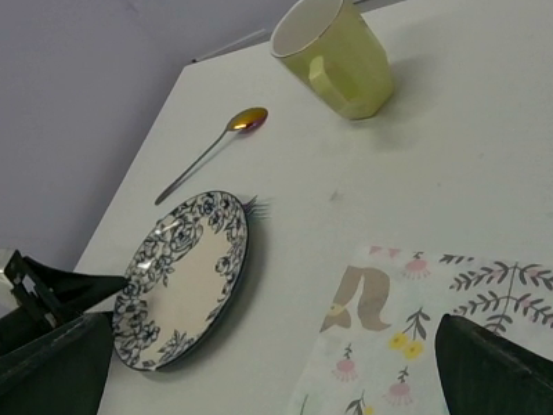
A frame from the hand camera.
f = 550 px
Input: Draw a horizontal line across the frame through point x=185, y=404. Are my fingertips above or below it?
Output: Above.
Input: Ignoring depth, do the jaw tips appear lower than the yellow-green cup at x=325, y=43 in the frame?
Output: Yes.
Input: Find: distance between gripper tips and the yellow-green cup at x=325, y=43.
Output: 37.6 cm.
